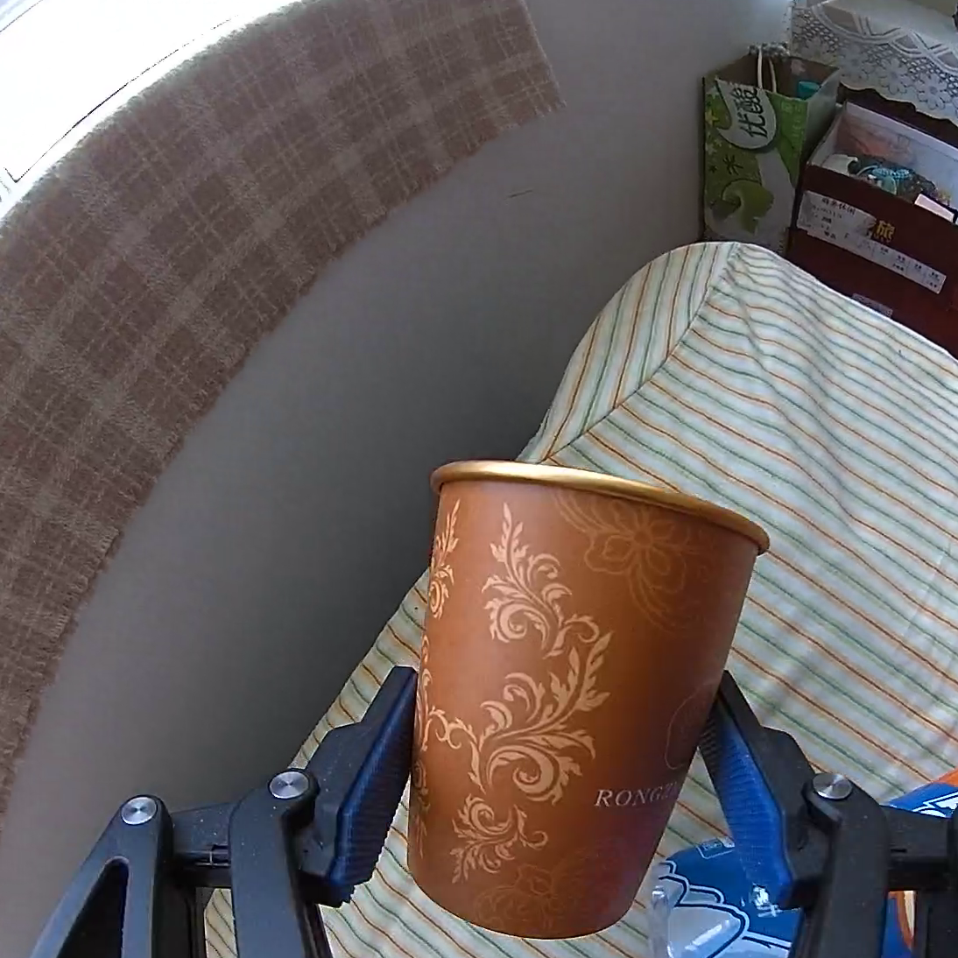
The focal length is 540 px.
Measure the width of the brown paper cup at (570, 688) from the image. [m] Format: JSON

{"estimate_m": 0.051}

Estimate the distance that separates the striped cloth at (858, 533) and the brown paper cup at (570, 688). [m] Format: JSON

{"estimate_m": 0.160}

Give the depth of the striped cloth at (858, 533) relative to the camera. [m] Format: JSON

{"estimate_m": 0.187}

